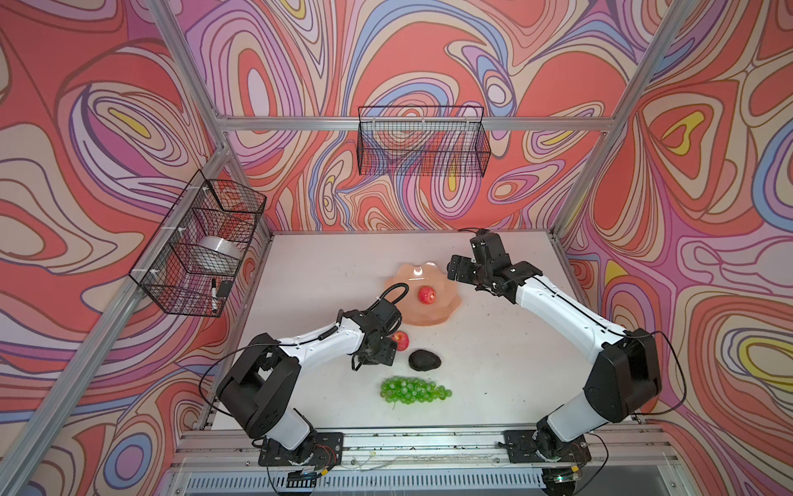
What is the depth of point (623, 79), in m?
0.854
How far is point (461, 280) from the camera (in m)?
0.780
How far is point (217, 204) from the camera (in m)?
0.894
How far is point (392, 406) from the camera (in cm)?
81.3
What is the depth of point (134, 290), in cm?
60.4
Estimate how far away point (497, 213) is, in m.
1.217
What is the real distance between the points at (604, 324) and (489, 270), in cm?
24.2
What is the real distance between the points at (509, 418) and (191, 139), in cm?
114.9
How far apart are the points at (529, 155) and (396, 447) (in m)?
0.989
